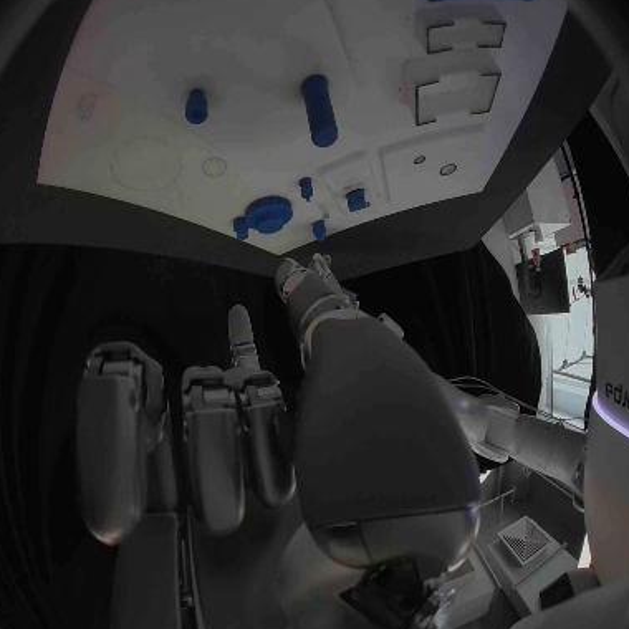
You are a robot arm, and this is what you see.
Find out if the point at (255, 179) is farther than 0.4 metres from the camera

No

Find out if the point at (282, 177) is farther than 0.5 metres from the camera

No

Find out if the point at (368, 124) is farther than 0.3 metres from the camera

No

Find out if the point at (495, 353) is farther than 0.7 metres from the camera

Yes

